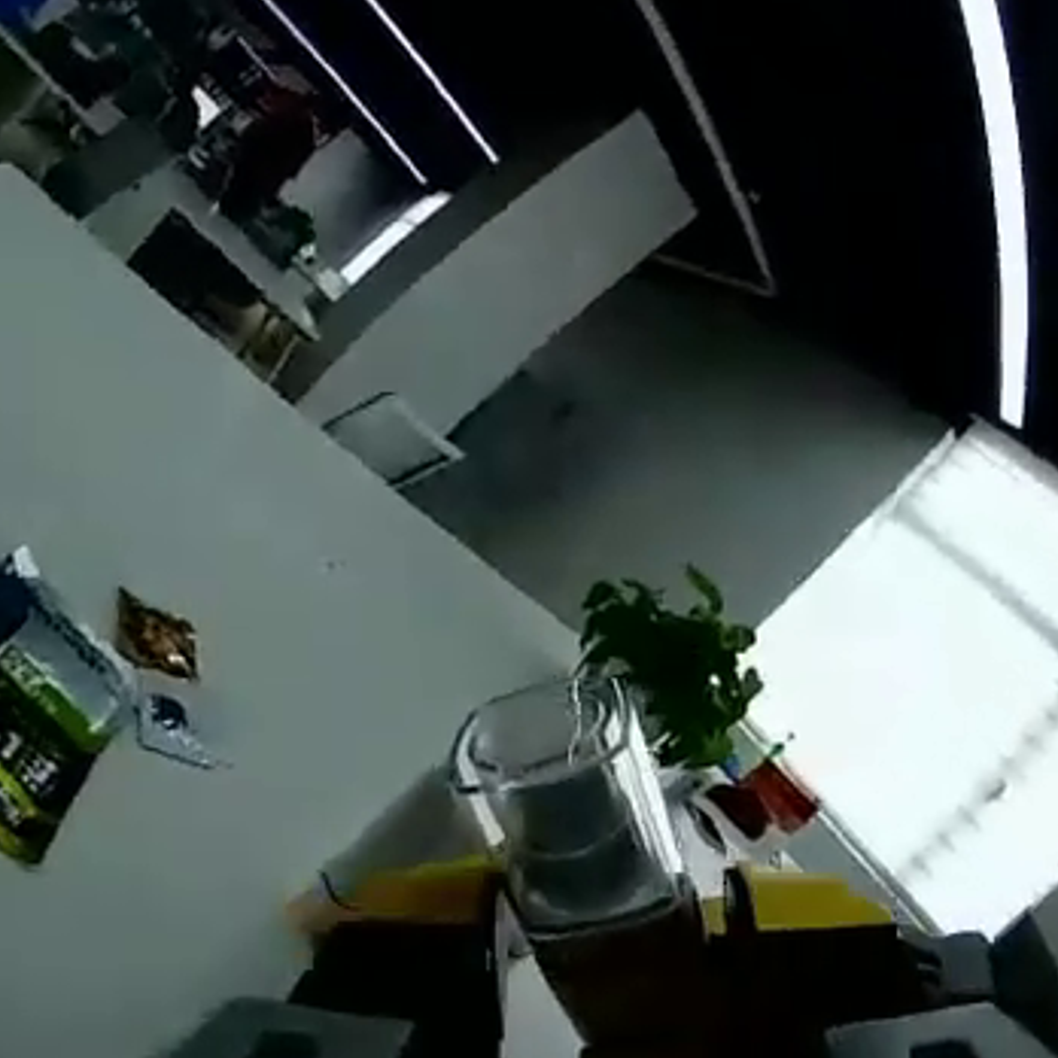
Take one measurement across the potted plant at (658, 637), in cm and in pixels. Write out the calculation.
Actual span: about 35.2 cm
Endpoints: (614, 582), (733, 729)
Span in pixels = sqrt((733 - 614)^2 + (729 - 582)^2) = 189 px
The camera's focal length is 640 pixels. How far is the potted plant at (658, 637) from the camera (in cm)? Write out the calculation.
Depth = focal length * actual span / span in pixels = 640 * 35.2 / 189 = 119.2 cm
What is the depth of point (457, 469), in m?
3.865
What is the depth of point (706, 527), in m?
3.067
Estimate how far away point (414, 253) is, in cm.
272.1
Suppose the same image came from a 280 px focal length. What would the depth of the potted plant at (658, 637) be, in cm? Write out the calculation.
Depth = focal length * actual span / span in pixels = 280 * 35.2 / 189 = 52.1 cm
